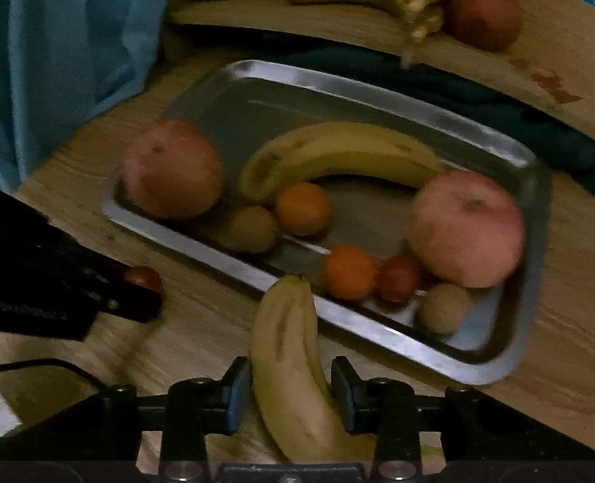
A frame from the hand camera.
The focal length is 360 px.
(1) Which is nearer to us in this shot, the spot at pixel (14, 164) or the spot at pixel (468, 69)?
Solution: The spot at pixel (468, 69)
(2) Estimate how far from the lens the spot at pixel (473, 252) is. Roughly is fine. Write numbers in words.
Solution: Six inches
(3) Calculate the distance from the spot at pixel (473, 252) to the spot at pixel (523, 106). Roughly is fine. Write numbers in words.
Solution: Six inches
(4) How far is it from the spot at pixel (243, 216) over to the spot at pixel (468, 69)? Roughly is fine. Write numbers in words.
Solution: Eight inches
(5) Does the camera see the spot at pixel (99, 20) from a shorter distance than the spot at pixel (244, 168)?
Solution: No
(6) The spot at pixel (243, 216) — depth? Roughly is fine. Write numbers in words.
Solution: Eight inches
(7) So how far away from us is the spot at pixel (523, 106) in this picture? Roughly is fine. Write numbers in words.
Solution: Nine inches
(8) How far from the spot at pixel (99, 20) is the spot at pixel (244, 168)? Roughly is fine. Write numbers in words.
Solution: Ten inches
